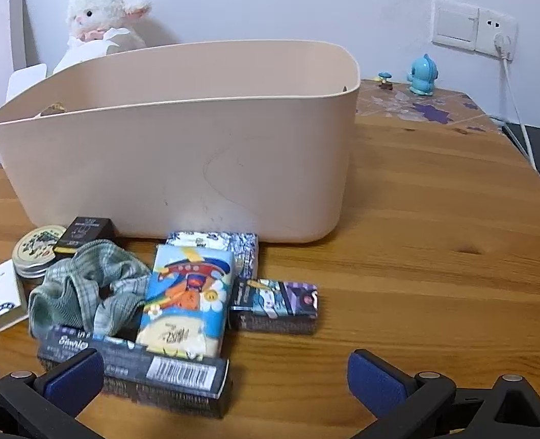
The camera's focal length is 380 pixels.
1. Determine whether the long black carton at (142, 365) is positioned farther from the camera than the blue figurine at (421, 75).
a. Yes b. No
b
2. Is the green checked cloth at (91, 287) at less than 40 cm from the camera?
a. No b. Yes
b
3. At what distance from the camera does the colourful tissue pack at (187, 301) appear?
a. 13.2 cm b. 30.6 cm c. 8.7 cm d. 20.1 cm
d
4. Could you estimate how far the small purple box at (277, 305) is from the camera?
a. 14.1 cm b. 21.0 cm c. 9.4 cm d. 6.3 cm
b
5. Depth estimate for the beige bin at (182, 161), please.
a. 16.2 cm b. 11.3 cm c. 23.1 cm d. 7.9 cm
c
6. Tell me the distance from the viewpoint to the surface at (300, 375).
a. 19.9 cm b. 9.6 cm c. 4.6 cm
a
